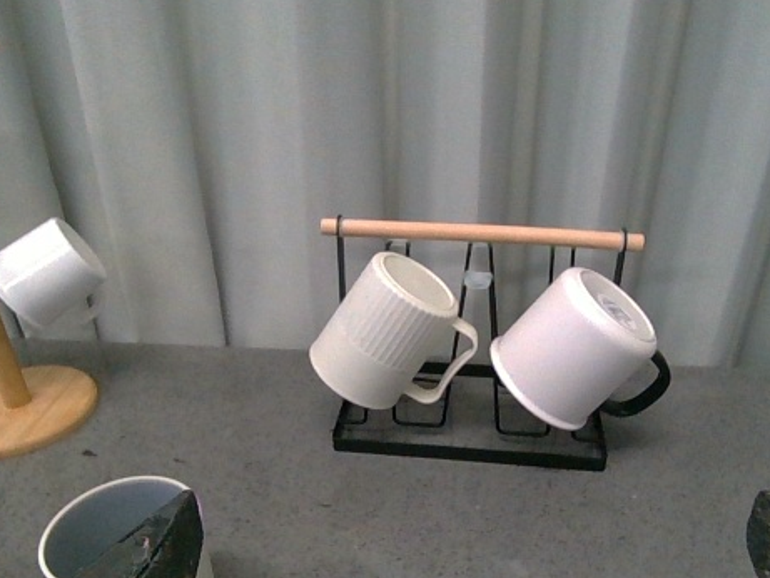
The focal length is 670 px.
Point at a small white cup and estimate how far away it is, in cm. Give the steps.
Location: (44, 274)
Endpoints: (9, 305), (95, 254)
Size in pixels = sqrt((95 - 9)**2 + (305 - 254)**2) = 100 px
Actual size ~ 7.9 cm
Distance from the camera = focal length * actual size / size in pixels = 670 * 7.9 / 100 = 52.9 cm
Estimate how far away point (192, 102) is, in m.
0.598
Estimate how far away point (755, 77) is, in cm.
54.8
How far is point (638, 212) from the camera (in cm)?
64.2
